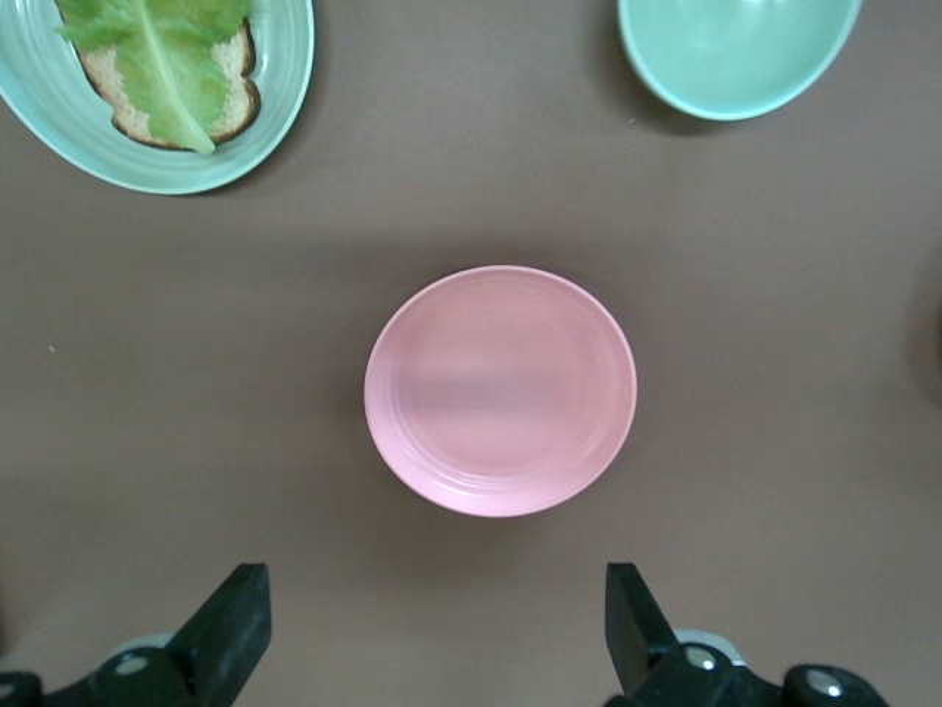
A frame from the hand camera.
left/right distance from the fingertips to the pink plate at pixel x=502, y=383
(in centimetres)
Right 3cm.
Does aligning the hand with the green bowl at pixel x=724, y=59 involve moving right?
Yes.
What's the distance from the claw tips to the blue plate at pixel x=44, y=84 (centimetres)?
39cm.
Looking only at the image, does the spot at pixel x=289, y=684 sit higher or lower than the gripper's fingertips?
Lower.
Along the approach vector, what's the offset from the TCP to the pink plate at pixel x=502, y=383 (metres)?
0.28m.
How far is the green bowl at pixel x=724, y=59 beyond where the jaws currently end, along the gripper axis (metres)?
0.22m.
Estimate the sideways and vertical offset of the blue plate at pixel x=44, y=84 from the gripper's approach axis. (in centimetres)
Left 26cm, up 22cm.
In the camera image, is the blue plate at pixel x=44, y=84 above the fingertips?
Yes.
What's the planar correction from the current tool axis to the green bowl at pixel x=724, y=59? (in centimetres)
Right 17cm, up 23cm.
